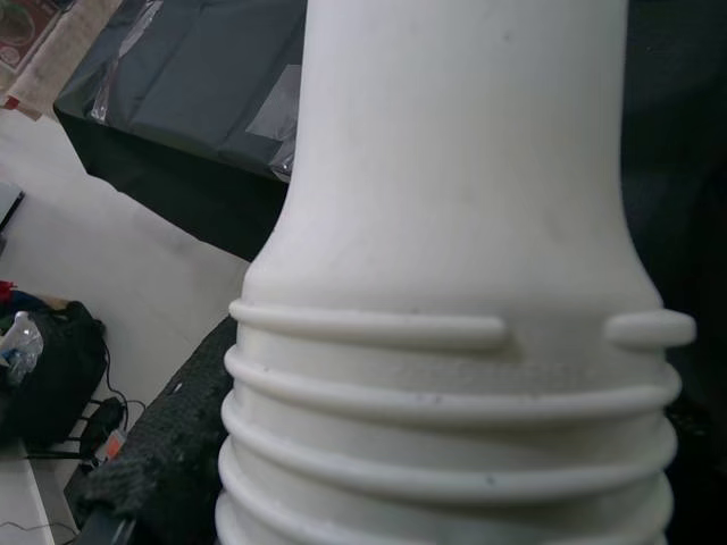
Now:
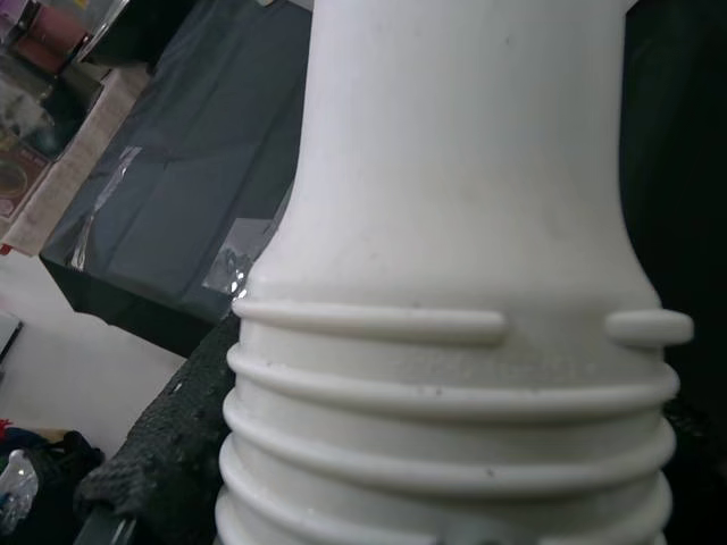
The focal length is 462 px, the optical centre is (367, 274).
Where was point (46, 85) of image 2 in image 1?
out of view
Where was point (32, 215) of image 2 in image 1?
[40, 69]
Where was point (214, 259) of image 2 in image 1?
[259, 108]
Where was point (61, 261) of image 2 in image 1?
[79, 112]
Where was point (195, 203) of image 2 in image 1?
[238, 51]
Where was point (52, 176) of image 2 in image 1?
[62, 28]
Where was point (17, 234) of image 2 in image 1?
[24, 87]
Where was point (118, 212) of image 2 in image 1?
[145, 61]
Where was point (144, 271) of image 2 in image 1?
[177, 121]
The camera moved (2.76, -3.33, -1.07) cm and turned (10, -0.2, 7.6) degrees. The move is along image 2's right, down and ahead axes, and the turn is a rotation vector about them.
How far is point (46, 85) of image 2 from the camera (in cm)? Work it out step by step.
Same point in image 1: out of view, so can't triangulate
Depth by eye ≈ 107.8 cm
